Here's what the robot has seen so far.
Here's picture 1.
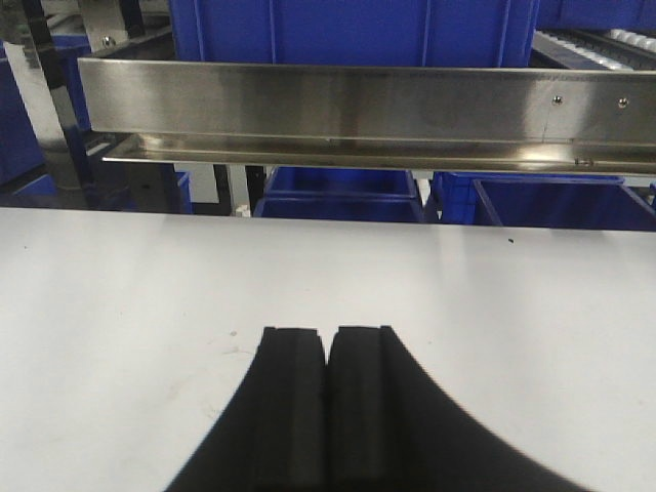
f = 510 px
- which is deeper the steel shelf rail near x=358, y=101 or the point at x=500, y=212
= point at x=500, y=212
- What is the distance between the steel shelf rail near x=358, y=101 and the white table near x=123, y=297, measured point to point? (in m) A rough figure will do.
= 0.28
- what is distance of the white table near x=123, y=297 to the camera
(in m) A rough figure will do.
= 0.47
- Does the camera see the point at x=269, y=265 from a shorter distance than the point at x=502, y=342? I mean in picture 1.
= No
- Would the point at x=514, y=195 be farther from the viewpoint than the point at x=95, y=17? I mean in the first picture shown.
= Yes
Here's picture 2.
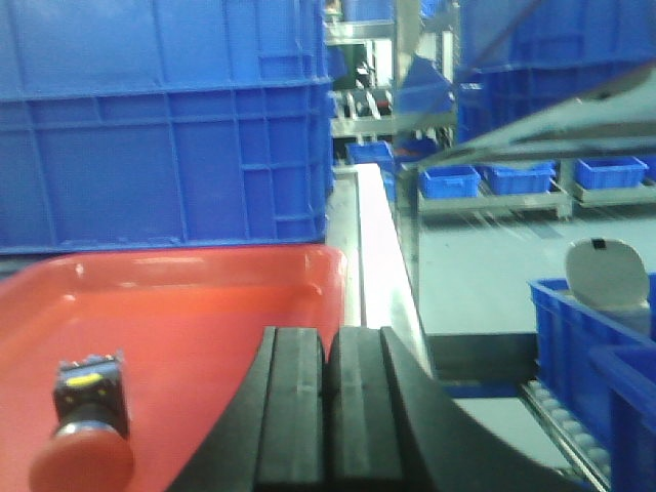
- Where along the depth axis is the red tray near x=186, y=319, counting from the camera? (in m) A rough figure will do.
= 0.38
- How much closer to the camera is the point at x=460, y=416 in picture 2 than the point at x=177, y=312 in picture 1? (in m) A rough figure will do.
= 0.37
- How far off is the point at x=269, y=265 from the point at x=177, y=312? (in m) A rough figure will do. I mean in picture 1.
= 0.10
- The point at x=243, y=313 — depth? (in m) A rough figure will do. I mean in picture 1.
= 0.45
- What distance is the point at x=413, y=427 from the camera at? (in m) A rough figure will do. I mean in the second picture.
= 0.08
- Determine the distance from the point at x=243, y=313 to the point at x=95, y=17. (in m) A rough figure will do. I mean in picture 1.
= 0.38
